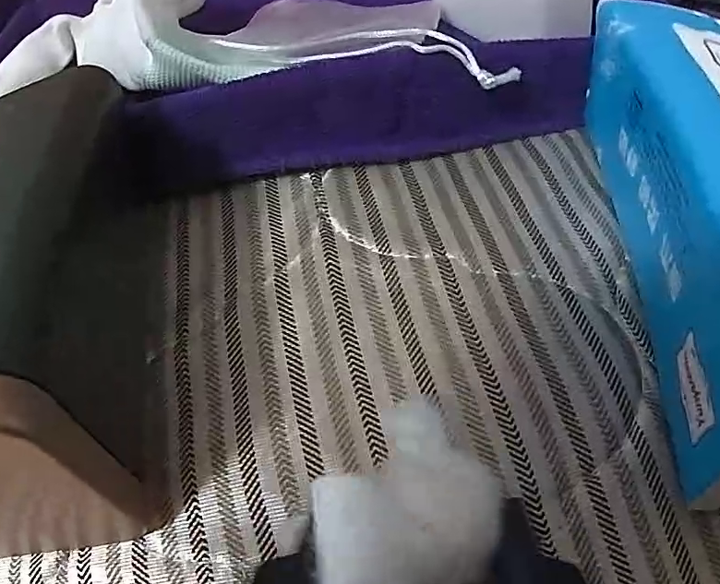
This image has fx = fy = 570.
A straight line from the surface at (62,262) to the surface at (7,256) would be 1.2 centimeters long.
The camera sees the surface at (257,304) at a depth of 16.5 centimeters.
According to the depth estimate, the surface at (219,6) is 29.3 centimeters from the camera.
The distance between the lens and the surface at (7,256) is 9.9 centimeters.
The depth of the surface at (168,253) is 18.1 centimeters.
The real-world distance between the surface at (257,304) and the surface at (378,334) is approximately 3.7 centimeters.
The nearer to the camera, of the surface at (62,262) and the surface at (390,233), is the surface at (62,262).
